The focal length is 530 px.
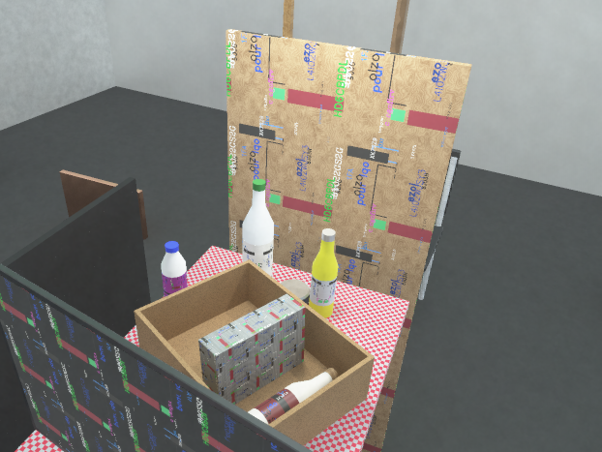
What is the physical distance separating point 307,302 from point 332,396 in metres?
0.363

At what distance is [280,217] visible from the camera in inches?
60.46

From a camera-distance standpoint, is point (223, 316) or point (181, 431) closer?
point (181, 431)

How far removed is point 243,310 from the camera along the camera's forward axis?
1.284 m

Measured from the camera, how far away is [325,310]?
126.8 centimetres

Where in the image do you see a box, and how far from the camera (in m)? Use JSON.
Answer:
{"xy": [254, 349], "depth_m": 1.017}

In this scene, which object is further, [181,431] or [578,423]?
[578,423]

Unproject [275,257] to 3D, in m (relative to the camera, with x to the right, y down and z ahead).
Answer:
(-0.079, 0.099, 1.618)

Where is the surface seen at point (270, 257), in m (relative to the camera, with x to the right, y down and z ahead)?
(-0.076, 0.080, 1.307)

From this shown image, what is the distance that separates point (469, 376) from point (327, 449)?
1587 millimetres

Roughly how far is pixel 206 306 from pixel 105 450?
0.544m

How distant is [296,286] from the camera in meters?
1.325

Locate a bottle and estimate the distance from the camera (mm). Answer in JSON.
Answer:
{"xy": [258, 230], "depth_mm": 1245}

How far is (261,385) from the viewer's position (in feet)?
3.540

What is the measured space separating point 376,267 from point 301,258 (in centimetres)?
22.7

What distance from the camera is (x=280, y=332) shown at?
1052mm

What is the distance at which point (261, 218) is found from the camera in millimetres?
1241

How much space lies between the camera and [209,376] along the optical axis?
100.2 centimetres
